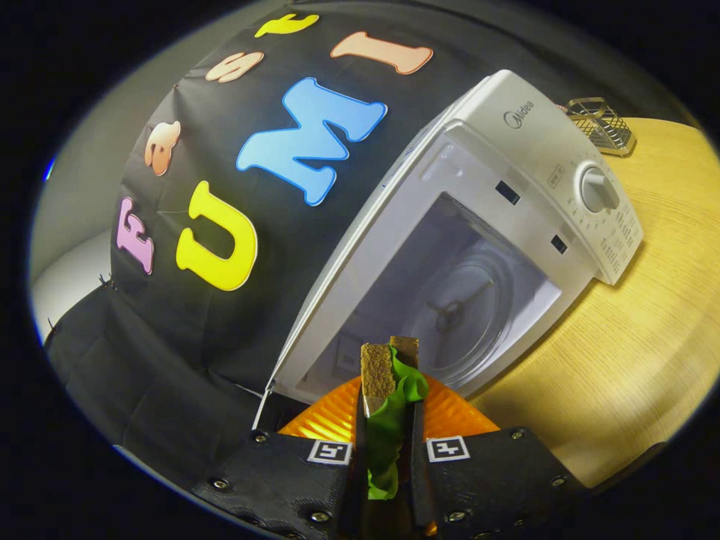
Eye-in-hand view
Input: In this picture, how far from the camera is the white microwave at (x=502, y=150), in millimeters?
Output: 116 mm
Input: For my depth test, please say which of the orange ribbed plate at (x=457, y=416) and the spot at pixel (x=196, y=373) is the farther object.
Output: the spot at pixel (x=196, y=373)
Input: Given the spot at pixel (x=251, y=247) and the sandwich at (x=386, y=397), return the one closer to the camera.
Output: the sandwich at (x=386, y=397)
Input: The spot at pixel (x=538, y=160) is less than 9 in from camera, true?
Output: yes
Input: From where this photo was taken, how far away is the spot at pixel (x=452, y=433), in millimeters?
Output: 69 mm
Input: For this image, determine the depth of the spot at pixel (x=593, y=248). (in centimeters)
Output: 14.0 cm
